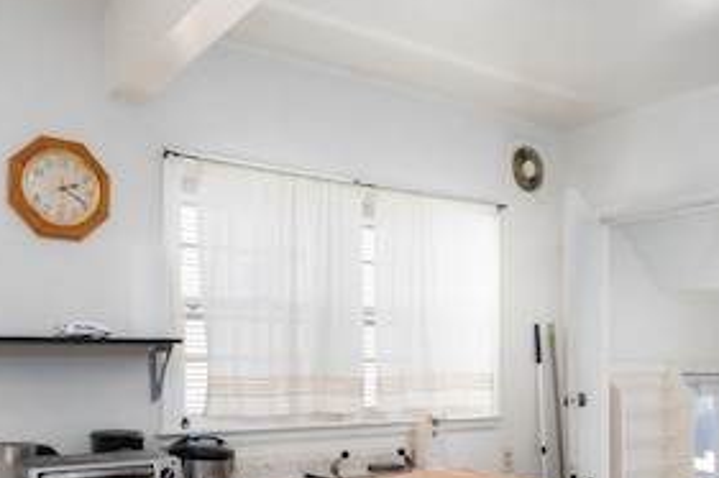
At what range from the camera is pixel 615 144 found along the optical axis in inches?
152

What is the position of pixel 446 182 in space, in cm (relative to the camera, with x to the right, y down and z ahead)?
(40, -24, 354)

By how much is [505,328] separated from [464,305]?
31 centimetres

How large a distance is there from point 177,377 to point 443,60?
1701 millimetres

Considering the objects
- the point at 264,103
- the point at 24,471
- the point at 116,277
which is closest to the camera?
the point at 24,471

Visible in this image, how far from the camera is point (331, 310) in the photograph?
3.02m

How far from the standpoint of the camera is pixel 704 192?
11.2 feet

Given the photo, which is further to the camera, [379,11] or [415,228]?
[415,228]

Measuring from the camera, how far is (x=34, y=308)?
2350 mm

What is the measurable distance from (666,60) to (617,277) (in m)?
1.26

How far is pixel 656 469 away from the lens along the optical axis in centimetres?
393

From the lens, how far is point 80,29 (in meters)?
2.60

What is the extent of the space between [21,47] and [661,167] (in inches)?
113

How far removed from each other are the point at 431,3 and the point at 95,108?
124 centimetres

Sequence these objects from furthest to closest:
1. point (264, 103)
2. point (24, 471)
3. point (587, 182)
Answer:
1. point (587, 182)
2. point (264, 103)
3. point (24, 471)

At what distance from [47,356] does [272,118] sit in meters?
1.31

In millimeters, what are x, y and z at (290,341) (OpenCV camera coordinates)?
(-290, 431, 2889)

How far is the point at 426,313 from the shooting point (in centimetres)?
333

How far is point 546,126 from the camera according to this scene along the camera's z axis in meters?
4.04

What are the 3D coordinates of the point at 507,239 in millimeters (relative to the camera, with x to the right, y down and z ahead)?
(744, 26, 3743)

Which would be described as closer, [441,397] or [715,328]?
[441,397]

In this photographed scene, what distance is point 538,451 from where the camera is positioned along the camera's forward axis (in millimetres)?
3671

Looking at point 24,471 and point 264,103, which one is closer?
point 24,471
